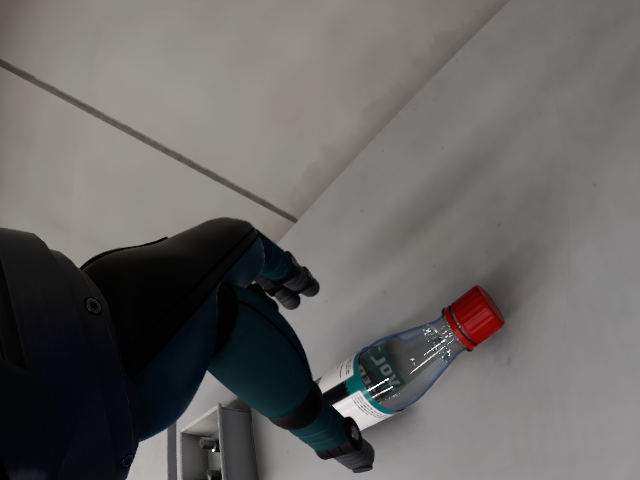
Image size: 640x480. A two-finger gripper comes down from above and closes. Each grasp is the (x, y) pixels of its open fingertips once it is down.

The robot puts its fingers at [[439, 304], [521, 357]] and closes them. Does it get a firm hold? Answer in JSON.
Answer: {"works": true}

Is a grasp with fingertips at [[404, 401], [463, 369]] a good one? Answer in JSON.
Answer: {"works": false, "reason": "misses"}

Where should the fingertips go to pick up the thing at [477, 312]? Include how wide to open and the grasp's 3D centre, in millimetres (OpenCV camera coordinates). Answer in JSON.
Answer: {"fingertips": [[446, 347], [512, 299]], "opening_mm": 59, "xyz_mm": [110, 59, 196]}

